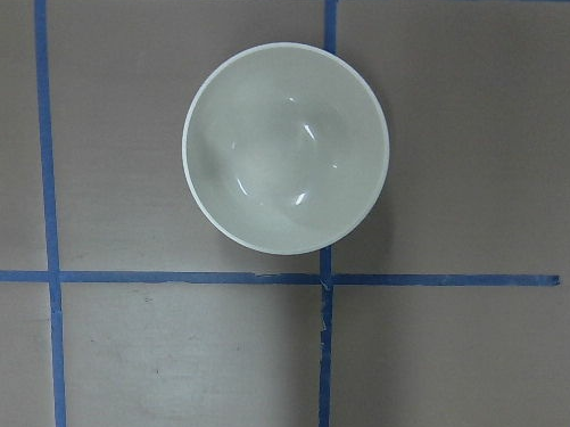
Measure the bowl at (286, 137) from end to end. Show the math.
Physical size: about 15.1 cm
Endpoints: (285, 42), (285, 254)
Size in the image = 254 - 42 = 212 px
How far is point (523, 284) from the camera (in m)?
0.47
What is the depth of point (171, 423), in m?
0.49
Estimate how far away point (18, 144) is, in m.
0.45
